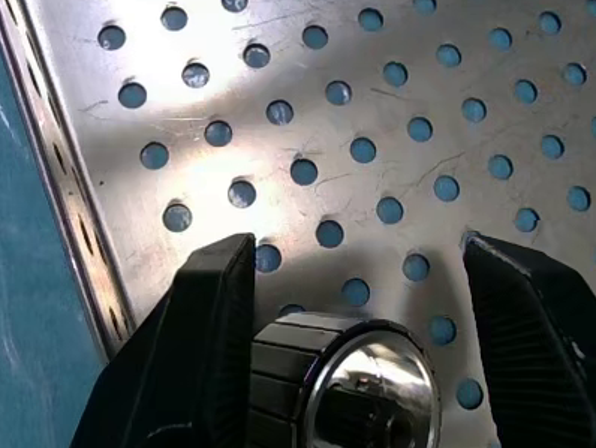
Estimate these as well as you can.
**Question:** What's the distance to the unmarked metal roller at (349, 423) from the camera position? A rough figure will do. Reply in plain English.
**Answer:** The range from the camera to the unmarked metal roller at (349, 423) is 9 centimeters.

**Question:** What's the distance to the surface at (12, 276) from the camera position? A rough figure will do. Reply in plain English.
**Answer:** The range from the camera to the surface at (12, 276) is 12 centimeters.

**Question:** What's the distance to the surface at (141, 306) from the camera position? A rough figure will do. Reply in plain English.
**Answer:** The range from the camera to the surface at (141, 306) is 12 centimeters.

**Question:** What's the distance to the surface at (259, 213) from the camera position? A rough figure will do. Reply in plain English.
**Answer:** The range from the camera to the surface at (259, 213) is 12 centimeters.

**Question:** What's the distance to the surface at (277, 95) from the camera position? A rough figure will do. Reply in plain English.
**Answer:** The range from the camera to the surface at (277, 95) is 13 centimeters.

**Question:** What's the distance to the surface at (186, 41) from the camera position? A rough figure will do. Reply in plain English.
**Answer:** The range from the camera to the surface at (186, 41) is 13 centimeters.

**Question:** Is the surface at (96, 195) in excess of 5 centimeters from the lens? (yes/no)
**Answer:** yes

